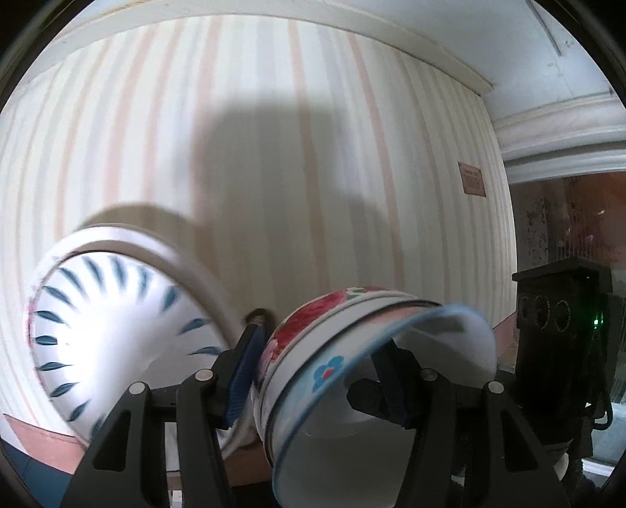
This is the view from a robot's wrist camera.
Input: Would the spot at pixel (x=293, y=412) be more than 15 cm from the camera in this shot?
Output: No.
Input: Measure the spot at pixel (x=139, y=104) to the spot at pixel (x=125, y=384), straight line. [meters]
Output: Approximately 0.231 m.
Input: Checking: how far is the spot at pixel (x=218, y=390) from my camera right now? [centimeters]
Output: Approximately 7.1 cm.
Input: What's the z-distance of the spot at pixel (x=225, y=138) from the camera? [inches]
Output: Approximately 6.3 in.
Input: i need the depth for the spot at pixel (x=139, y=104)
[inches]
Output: Approximately 5.0 in.
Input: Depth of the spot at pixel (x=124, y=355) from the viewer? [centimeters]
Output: Approximately 12.7 cm.
